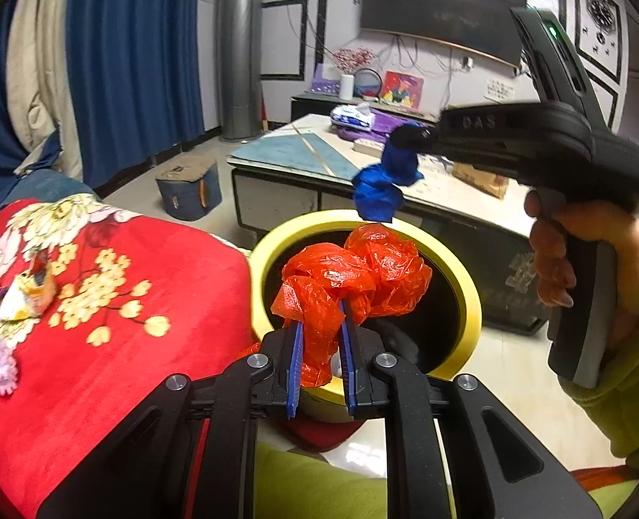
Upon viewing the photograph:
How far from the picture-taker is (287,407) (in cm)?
6.4

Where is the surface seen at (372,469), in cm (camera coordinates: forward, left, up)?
(48.8, -13.0, -51.9)

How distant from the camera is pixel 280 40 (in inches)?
65.52

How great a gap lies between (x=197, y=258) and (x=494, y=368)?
3.080ft

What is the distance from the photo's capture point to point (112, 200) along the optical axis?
1.344 metres

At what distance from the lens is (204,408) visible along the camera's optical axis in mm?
62

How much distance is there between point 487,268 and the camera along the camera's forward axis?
64.5 cm

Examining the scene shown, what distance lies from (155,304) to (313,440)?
375 millimetres

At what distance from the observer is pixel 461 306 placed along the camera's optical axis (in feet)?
0.917

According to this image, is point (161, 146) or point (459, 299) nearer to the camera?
point (459, 299)

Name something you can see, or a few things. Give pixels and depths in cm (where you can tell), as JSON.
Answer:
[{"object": "yellow-rimmed trash bin", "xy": [469, 301], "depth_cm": 27.0}, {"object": "red floral blanket", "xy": [104, 340], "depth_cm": 12.9}, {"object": "yellow wrapper", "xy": [25, 293]}, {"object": "crumpled red plastic bag", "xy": [353, 276], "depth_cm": 12.1}]

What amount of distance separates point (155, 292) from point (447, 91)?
2140 mm

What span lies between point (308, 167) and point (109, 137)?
5.066 feet

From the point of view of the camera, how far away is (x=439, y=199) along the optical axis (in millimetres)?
619

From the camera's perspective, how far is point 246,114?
1.971 meters

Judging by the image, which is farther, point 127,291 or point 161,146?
point 161,146

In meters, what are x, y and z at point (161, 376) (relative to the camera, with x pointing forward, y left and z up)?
(0.128, 0.095, -0.072)

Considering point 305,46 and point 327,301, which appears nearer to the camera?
point 327,301
